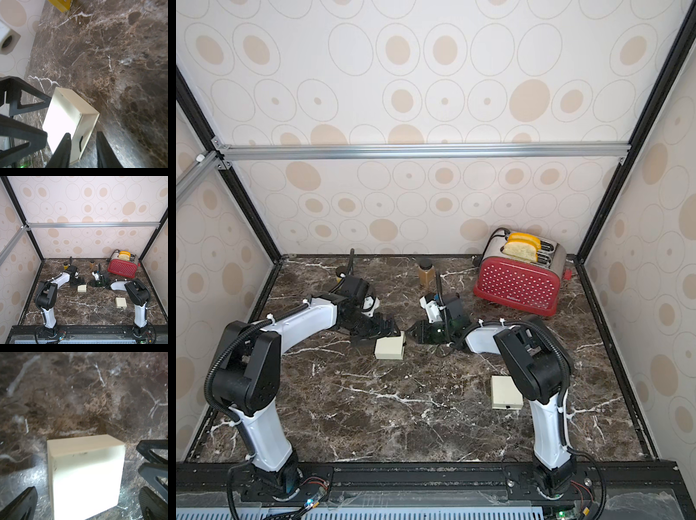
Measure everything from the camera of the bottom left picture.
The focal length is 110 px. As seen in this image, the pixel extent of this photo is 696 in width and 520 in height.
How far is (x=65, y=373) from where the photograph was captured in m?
0.105

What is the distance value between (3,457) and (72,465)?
6.7cm

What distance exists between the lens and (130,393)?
0.146 metres

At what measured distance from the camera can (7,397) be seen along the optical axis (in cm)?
9.2

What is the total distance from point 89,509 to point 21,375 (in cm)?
14.0

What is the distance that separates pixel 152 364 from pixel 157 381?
27 millimetres

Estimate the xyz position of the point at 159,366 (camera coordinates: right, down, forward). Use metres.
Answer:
(0.114, -0.099, 0.154)

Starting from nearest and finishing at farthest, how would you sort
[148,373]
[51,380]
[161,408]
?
[51,380] < [148,373] < [161,408]

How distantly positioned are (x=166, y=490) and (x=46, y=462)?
13.1 cm

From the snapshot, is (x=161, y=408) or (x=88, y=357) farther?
(x=161, y=408)

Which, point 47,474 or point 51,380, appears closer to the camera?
point 51,380

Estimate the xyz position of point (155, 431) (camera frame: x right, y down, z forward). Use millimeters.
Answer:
(133, -8, 194)

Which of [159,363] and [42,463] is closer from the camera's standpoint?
[42,463]

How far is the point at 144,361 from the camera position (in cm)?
14.0

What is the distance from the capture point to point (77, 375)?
0.360ft

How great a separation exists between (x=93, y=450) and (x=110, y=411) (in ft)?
0.212

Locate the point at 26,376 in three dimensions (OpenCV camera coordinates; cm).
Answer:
(-5.0, -4.8, 9.3)

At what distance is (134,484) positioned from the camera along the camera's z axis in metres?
0.210

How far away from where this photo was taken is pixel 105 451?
10.5 centimetres

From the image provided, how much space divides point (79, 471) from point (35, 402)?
7.3cm

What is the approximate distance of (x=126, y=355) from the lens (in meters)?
0.127

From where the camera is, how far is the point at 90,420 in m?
0.130

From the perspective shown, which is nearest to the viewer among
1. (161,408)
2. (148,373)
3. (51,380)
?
(51,380)
